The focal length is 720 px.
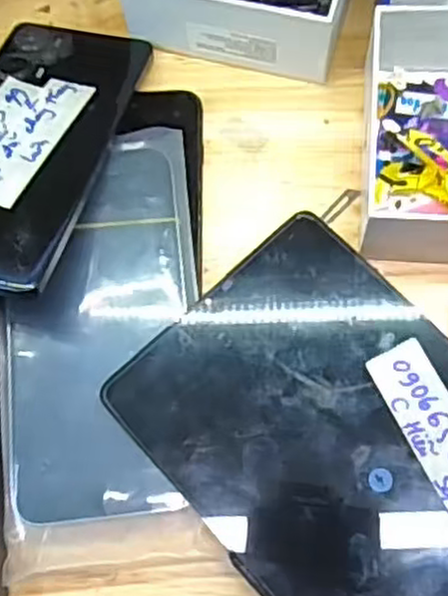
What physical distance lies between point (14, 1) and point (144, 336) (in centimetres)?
20.3

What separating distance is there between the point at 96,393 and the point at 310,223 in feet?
0.381

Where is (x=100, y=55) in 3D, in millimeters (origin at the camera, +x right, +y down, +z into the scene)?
(-61, -120, 359)

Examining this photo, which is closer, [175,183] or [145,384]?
[145,384]

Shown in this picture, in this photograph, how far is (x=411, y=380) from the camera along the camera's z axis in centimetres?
29.1

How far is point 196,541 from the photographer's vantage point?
0.945 feet

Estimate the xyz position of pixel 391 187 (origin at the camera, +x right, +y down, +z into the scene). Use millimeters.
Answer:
(76, -50, 329)

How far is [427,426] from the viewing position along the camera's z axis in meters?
0.285

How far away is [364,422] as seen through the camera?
0.287m

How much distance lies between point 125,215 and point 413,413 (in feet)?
0.490

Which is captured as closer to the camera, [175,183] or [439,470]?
[439,470]

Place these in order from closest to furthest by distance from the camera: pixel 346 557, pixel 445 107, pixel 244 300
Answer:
pixel 346 557, pixel 244 300, pixel 445 107

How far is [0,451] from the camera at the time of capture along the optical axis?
0.299 meters

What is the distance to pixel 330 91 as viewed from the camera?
1.161ft

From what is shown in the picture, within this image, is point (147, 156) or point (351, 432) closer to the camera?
point (351, 432)

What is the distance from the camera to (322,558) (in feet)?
0.903

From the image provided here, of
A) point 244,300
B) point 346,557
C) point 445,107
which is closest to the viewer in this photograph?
point 346,557

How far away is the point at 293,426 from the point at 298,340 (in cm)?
3.5

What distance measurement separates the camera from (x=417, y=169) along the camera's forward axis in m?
0.331

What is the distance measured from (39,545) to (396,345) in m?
0.167

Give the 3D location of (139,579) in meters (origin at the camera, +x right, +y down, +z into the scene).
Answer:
(-0.035, 0.115, 0.294)

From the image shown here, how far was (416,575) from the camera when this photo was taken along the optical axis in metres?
0.271
